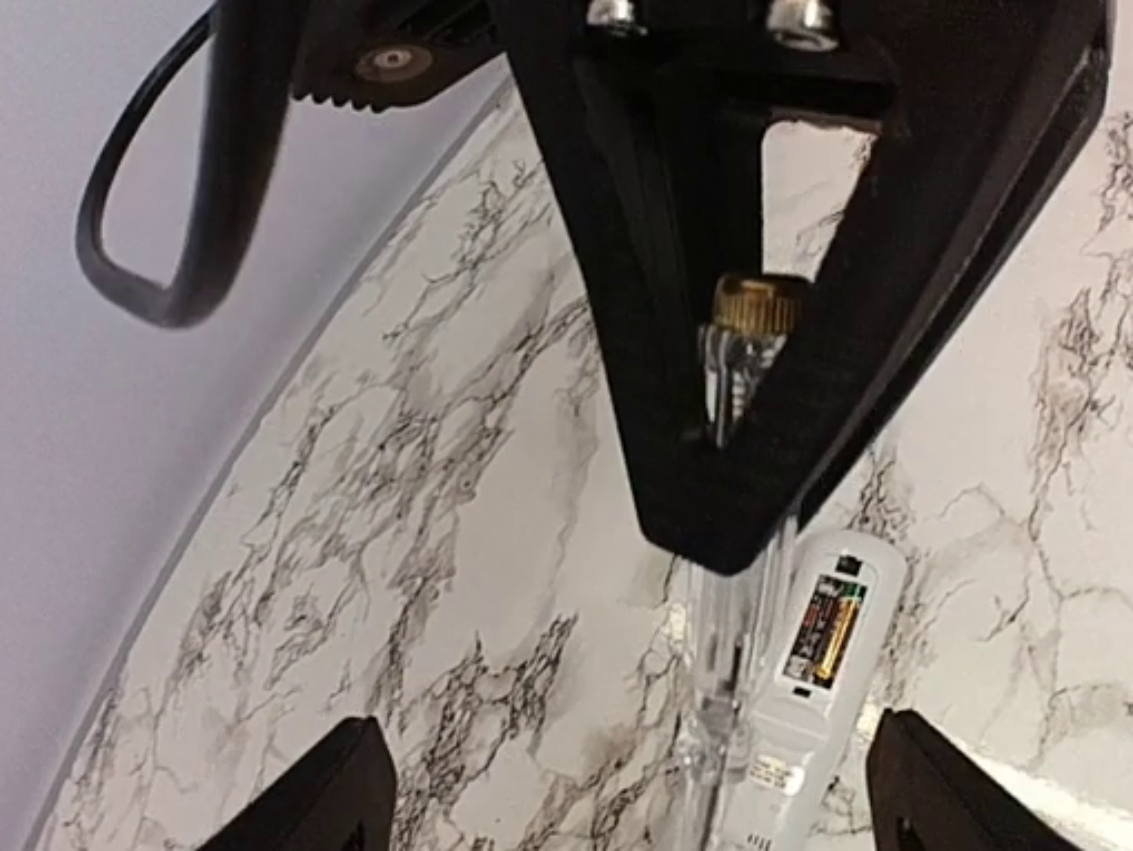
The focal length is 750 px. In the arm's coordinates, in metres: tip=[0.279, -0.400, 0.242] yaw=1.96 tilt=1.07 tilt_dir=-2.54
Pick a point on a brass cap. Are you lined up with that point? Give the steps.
Brass cap: pixel (751, 299)
Going straight down, the gripper lands at: (836, 795)
Error right in the image: about 0.029 m, ignoring height (the point only appears left of the landing spot because of the viewpoint)
Error up in the image: about 0.045 m
Image right, in the arm's axes = (cos(yaw), sin(yaw)) = (cos(1.96), sin(1.96)) = (-0.379, 0.925)
Image up, in the arm's axes = (-sin(yaw), cos(yaw)) = (-0.925, -0.379)
Move = error right * image right + error up * image up = 0.029 * (-0.379, 0.925) + 0.045 * (-0.925, -0.379) = (-0.053, 0.010) m
New position = tip + move = (0.279, -0.400) + (-0.053, 0.010) = (0.226, -0.390) m
Distance to move = sqrt((-0.053)^2 + 0.010^2) = 0.054 m
Lined up (within 0.02 m)? 0.054 >= 0.02, so no
